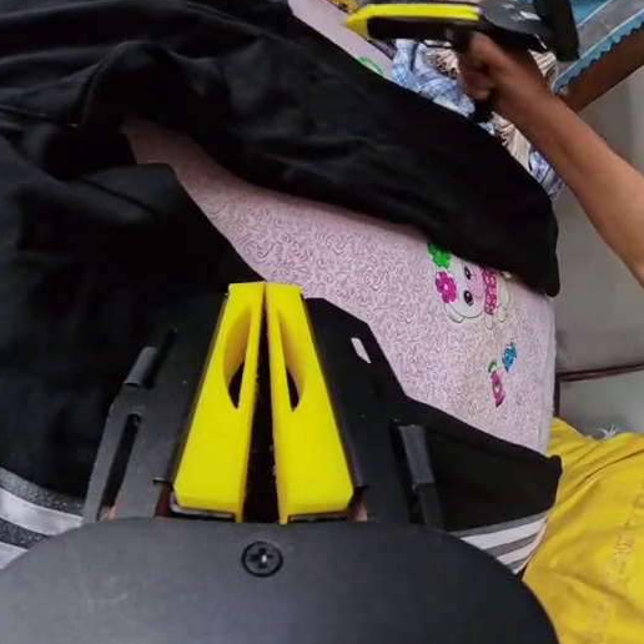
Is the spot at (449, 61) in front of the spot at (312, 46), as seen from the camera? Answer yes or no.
No.

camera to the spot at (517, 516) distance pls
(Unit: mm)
~233 millimetres.

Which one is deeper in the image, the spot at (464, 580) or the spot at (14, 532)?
The spot at (14, 532).

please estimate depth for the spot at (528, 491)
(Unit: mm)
~245 millimetres.

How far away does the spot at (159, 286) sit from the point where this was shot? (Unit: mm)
~128 millimetres.

